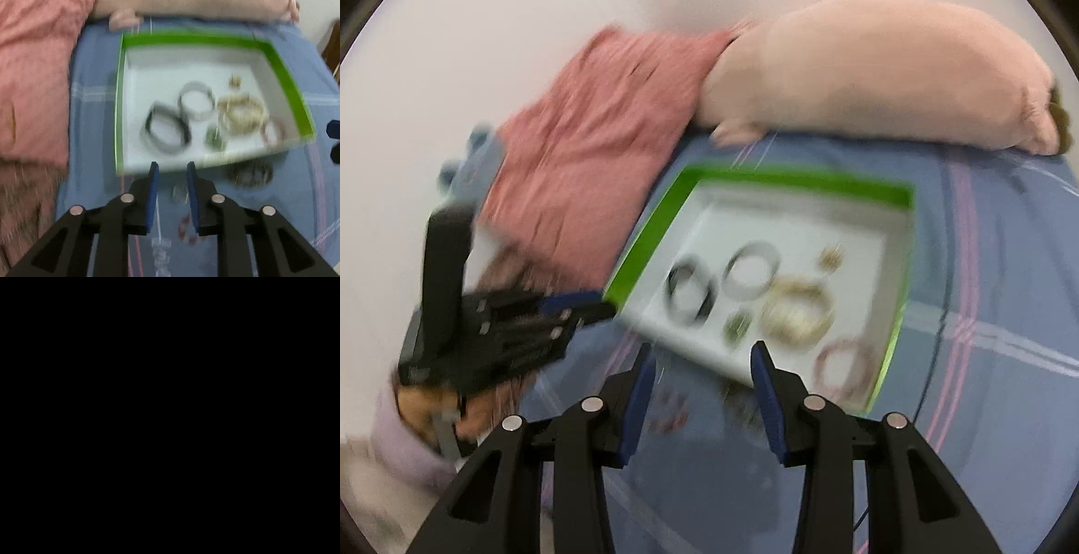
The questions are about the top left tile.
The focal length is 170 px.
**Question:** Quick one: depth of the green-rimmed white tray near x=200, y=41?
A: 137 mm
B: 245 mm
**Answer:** B

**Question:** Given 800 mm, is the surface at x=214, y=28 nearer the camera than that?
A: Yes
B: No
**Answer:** A

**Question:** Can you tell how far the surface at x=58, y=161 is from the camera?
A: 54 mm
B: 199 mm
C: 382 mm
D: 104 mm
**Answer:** B

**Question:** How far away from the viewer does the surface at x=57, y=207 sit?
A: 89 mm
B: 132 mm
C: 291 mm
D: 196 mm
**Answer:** D

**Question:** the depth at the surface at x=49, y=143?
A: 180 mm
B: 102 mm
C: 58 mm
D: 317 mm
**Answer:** A

